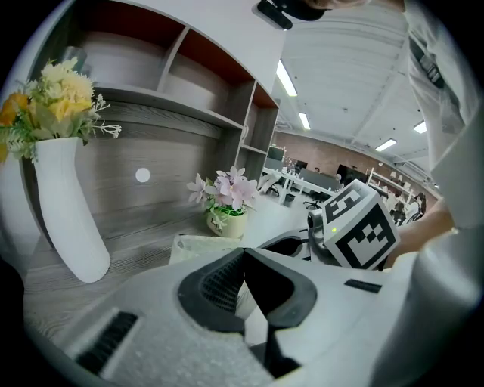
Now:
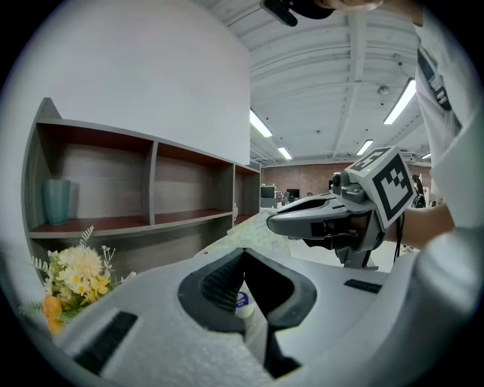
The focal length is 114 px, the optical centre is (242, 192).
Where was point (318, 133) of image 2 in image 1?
[344, 111]
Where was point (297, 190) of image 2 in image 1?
[305, 164]
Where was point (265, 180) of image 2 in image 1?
[276, 142]
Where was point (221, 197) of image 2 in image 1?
[234, 110]
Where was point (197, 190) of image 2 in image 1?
[210, 100]
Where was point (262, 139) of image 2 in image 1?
[285, 98]
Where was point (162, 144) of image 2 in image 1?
[191, 33]
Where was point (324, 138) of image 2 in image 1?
[348, 120]
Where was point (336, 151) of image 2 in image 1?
[357, 138]
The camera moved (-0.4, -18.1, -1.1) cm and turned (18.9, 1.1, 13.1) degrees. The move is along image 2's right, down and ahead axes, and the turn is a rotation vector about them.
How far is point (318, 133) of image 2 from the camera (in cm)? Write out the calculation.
Same point in image 1: (344, 111)
Lens distortion: too large to triangulate
Estimated depth ~ 261.6 cm
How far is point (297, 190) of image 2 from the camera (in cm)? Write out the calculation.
Same point in image 1: (305, 164)
Lens distortion: too large to triangulate
Estimated depth ~ 450.8 cm
